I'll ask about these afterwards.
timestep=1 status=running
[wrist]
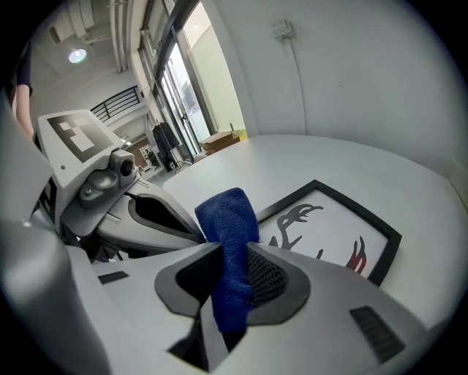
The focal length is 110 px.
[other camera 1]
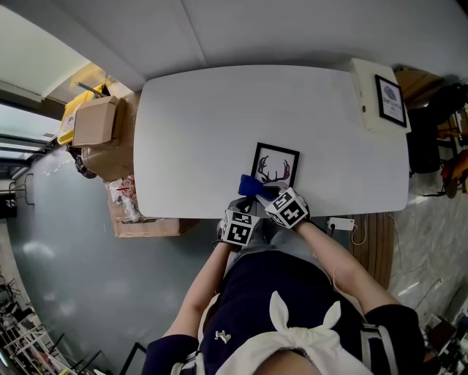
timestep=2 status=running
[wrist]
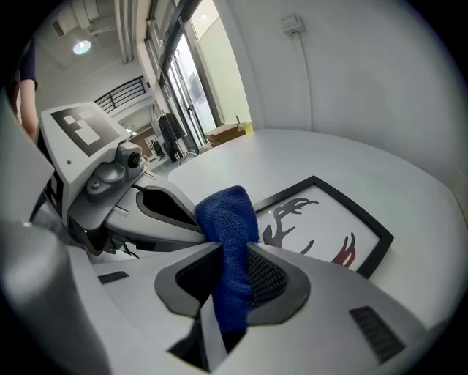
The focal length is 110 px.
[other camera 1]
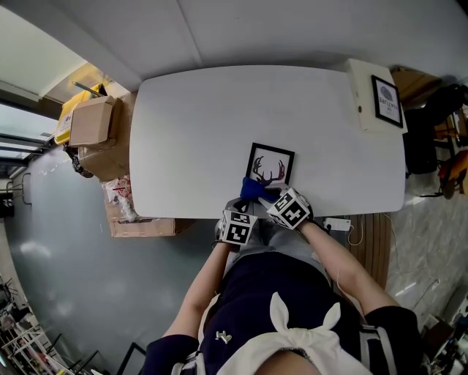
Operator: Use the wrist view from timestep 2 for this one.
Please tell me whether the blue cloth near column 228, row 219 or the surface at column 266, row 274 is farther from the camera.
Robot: The blue cloth near column 228, row 219, I'd say.
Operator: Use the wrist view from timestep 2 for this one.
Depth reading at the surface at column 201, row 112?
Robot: Around 157.3 cm.
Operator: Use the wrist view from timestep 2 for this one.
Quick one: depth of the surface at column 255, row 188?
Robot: Estimated at 20.4 cm.
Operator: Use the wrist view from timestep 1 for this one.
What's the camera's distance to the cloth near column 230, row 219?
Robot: Roughly 11.2 cm from the viewpoint.
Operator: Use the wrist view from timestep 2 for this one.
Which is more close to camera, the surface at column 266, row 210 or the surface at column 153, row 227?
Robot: The surface at column 153, row 227 is closest.
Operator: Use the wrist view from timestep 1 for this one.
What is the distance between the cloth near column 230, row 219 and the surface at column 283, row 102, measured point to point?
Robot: approx 58.2 cm
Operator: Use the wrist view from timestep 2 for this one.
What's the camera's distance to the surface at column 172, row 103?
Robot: Roughly 227.3 cm.
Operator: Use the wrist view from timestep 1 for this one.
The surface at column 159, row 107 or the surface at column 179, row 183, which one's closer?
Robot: I'd say the surface at column 179, row 183.
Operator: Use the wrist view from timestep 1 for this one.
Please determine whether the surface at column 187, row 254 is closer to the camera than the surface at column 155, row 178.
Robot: yes
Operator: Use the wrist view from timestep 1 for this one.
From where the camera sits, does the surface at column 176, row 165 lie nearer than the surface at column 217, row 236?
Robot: no
